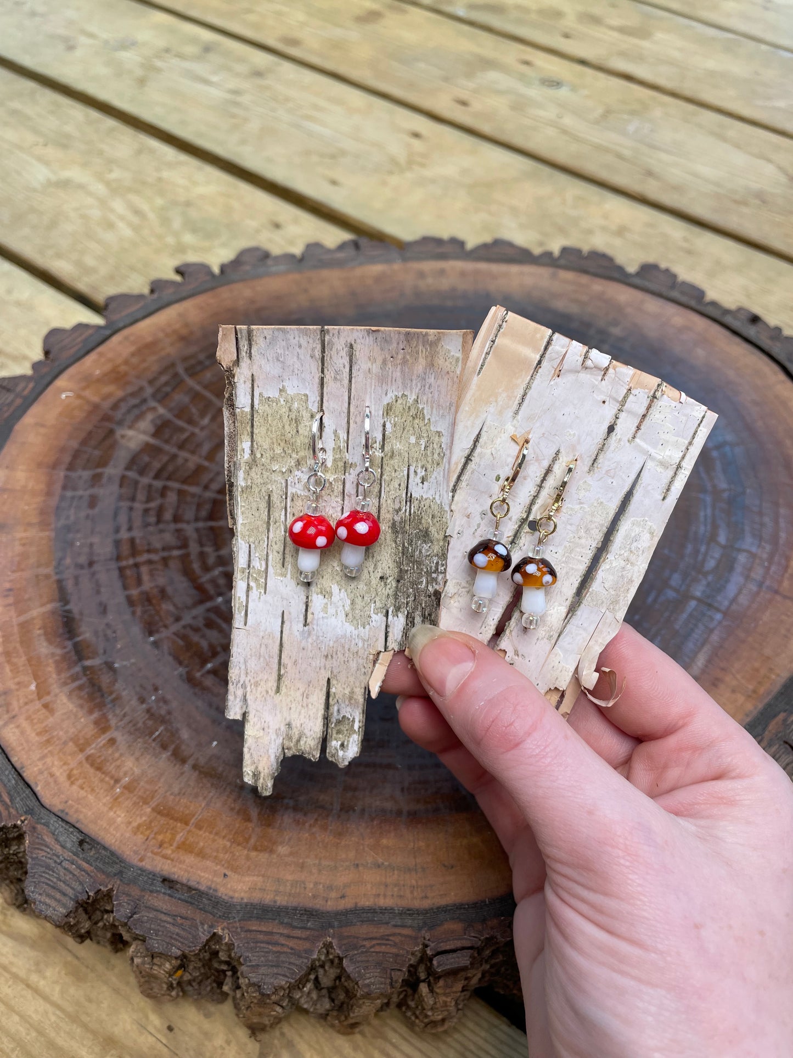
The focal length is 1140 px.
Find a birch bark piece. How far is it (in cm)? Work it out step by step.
Location: (269, 489)
Endpoints: (269, 790), (358, 330)
Size in the image = sqrt((358 - 269)^2 + (790 - 330)^2) = 469 px
True size: about 9.8 cm
Depth = focal length * true size / size in the image = 1140 * 9.8 / 469 = 23.8 cm
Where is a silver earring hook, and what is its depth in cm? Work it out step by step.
Location: (317, 456)
Endpoints: (315, 499), (320, 409)
Size in the image = sqrt((320 - 315)^2 + (499 - 409)^2) = 90 px
True size: about 1.9 cm
Depth = focal length * true size / size in the image = 1140 * 1.9 / 90 = 24.1 cm
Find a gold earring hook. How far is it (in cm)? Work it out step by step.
Location: (510, 480)
Endpoints: (495, 530), (527, 434)
Size in the image = sqrt((527 - 495)^2 + (530 - 434)^2) = 101 px
True size: about 2.1 cm
Depth = focal length * true size / size in the image = 1140 * 2.1 / 101 = 23.7 cm
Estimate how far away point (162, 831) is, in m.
0.232
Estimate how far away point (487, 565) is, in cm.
23.2
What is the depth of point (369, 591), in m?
0.241
